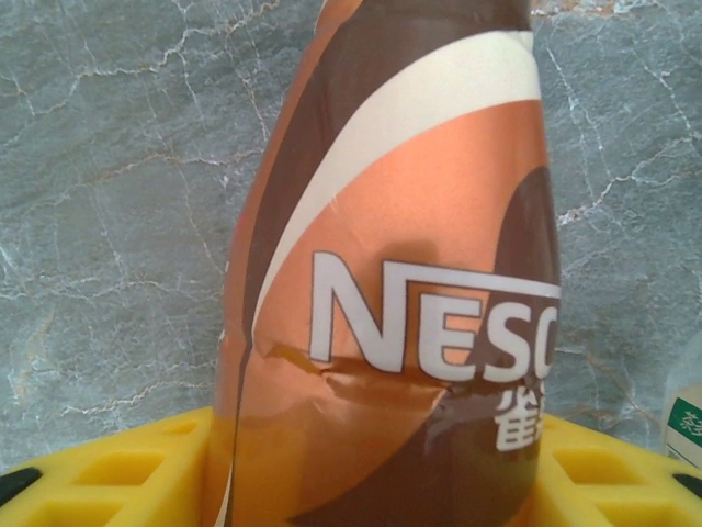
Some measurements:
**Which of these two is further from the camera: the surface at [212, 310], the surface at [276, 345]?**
The surface at [212, 310]

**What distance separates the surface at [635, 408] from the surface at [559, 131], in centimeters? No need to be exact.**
7 cm

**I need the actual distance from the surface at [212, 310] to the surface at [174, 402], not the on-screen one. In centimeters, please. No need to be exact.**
3 cm

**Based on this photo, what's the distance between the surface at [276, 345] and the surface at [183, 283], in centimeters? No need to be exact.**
6 cm

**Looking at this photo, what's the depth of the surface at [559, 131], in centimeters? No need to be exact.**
10 cm

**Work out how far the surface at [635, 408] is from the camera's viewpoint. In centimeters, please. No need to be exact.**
11 cm

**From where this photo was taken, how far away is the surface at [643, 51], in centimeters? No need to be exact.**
10 cm

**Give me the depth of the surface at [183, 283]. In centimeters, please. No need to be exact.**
11 cm

